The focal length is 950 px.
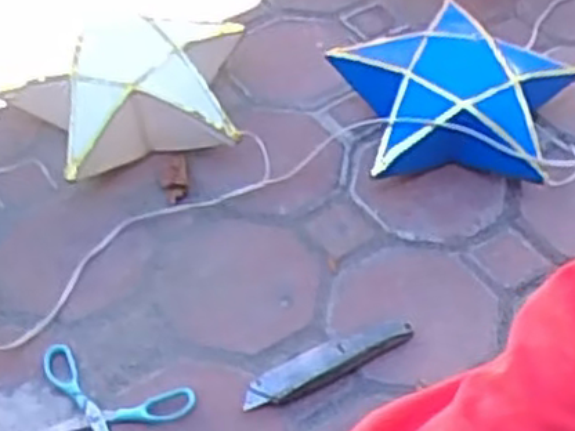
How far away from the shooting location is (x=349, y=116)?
1028mm

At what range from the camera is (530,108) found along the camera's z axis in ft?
3.208

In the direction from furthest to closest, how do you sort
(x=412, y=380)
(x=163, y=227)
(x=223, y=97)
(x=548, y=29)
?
(x=548, y=29), (x=223, y=97), (x=163, y=227), (x=412, y=380)

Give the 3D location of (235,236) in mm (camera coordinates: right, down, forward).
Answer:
(-49, 20, 905)

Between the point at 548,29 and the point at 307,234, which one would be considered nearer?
the point at 307,234

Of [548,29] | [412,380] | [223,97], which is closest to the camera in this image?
[412,380]

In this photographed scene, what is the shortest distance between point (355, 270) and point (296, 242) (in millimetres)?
62

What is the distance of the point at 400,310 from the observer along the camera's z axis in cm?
86.4

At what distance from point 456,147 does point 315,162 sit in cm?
14.0

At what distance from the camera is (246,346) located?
82.1cm

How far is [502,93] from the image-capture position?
92.9 cm

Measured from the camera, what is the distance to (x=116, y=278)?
2.865ft

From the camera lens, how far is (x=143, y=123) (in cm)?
93.1

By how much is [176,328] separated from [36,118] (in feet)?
1.011

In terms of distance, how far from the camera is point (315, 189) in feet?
3.066

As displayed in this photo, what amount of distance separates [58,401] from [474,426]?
52.9 cm

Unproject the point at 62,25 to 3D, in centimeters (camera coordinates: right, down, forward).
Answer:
(-22.8, -19.3, 96.8)

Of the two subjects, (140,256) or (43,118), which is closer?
(140,256)

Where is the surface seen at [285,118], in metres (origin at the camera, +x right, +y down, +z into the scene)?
(-0.002, -0.104, 1.011)

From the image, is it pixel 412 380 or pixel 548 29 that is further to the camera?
pixel 548 29

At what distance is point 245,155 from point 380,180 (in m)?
0.138

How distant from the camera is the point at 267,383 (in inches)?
30.30

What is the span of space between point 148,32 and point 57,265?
0.275 meters
